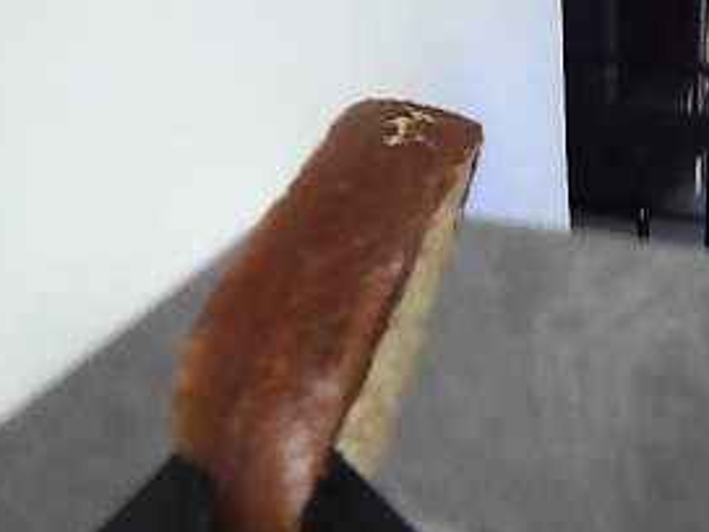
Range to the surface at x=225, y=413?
From where the picture was taken, the surface at x=225, y=413 is about 110mm away.
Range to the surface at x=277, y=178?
From where the picture was taken, the surface at x=277, y=178 is about 1064mm away.
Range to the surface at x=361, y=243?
From where the picture was taken, the surface at x=361, y=243 is about 123mm away.
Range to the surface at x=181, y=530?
From where the picture was taken, the surface at x=181, y=530 is about 106mm away.
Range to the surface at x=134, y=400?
From where the picture was taken, the surface at x=134, y=400 is about 805mm away.
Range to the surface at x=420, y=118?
From where the picture was taken, the surface at x=420, y=118 is about 146mm away.
